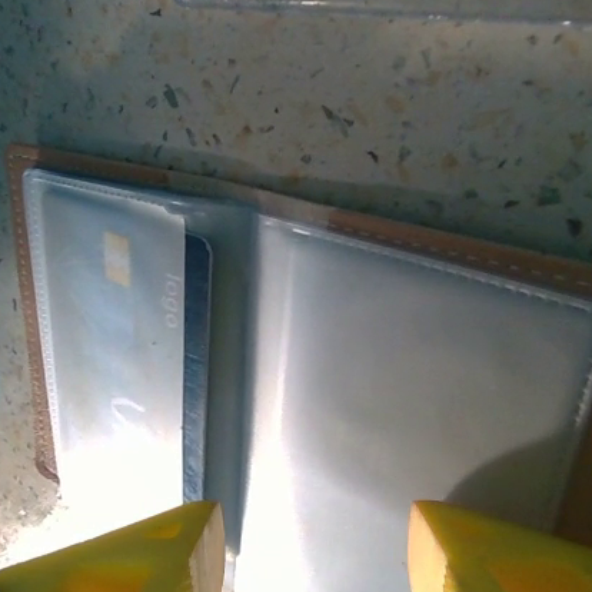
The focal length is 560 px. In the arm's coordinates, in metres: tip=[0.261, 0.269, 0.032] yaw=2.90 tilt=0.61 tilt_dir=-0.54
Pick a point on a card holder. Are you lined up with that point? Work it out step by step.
Card holder: pixel (398, 365)
Going straight down, the gripper lands at: (350, 495)
Gap right in the image ≈ 0.009 m
Gap up in the image ≈ 0.028 m
Image right, in the arm's axes = (cos(yaw), sin(yaw)) = (cos(2.90), sin(2.90)) = (-0.971, 0.239)
Image up, in the arm's axes = (-sin(yaw), cos(yaw)) = (-0.239, -0.971)
Move = gap right · image right + gap up · image up = 0.009 · (-0.971, 0.239) + 0.028 · (-0.239, -0.971) = (-0.015, -0.025) m
Goal = tip + move = (0.261, 0.269) + (-0.015, -0.025) = (0.246, 0.244) m
Distance to move = √((-0.015)² + (-0.025)²) = 0.029 m
Lined up (within 0.02 m)? 0.029 ≥ 0.02, so no
